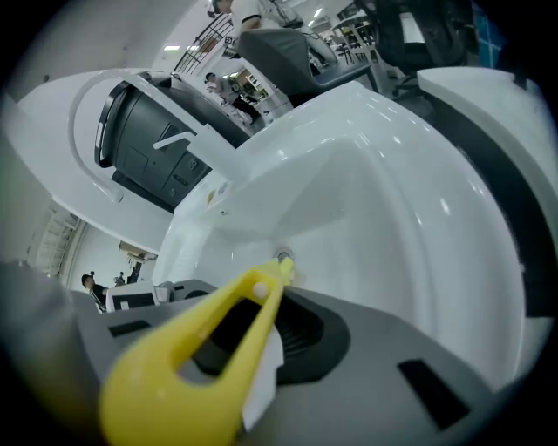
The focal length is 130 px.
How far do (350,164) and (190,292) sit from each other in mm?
299

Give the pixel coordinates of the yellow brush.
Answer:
(219, 332)

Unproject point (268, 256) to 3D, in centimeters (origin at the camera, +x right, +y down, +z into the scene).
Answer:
(-1.3, 9.0, 33.1)

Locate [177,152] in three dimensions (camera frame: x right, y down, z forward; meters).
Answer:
(-0.412, -0.297, 0.456)

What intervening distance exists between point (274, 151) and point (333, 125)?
10.1 cm

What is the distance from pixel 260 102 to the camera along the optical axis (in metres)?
2.577

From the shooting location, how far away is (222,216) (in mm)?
315

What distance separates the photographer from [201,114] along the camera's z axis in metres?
0.441

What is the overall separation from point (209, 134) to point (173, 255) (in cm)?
42.6

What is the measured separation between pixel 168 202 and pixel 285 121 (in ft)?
2.608

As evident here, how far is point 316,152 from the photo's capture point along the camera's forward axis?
15.9 centimetres

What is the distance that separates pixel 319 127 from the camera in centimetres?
15.7

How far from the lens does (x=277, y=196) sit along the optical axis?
23.7 cm

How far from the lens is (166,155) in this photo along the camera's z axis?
1.471 ft

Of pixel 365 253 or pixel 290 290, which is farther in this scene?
pixel 365 253

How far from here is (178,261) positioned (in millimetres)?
378

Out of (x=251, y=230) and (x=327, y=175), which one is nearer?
(x=327, y=175)
